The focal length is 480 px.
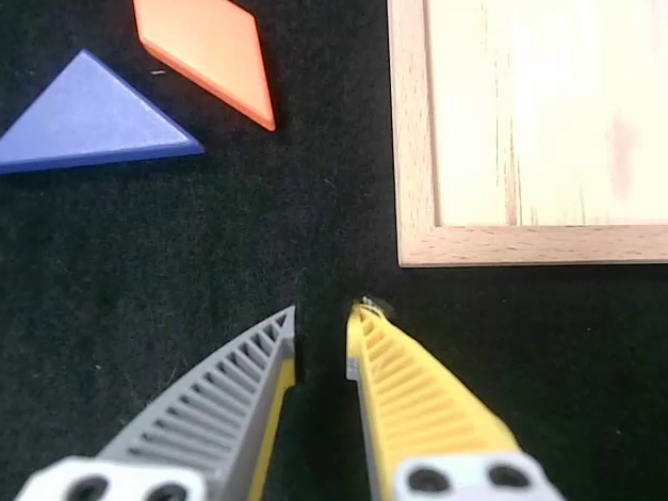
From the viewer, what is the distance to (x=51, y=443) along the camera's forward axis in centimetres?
13.6

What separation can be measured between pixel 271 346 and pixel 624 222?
104 millimetres

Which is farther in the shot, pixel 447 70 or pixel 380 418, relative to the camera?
pixel 447 70

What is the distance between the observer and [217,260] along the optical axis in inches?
5.53

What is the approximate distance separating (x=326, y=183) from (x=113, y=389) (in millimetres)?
85

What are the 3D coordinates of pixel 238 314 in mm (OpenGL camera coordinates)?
(-28, -18, -139)

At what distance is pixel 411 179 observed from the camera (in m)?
0.139

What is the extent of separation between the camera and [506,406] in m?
0.134

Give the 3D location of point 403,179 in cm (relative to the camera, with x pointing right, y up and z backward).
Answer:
(2.0, 2.0, -13.9)

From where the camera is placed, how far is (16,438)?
137 millimetres

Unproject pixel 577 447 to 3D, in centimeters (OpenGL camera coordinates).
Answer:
(6.6, -5.3, -13.3)

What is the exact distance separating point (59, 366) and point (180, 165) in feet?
0.221

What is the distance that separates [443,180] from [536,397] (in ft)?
0.213

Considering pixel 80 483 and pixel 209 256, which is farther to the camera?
pixel 209 256

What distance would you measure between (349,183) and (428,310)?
0.141 feet

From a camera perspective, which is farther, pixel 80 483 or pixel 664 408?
pixel 664 408

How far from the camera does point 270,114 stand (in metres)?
0.137

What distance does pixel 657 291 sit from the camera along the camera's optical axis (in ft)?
0.448

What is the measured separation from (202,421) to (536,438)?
3.66 inches

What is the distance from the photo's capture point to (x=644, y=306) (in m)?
0.136

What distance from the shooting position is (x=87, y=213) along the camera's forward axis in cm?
14.3
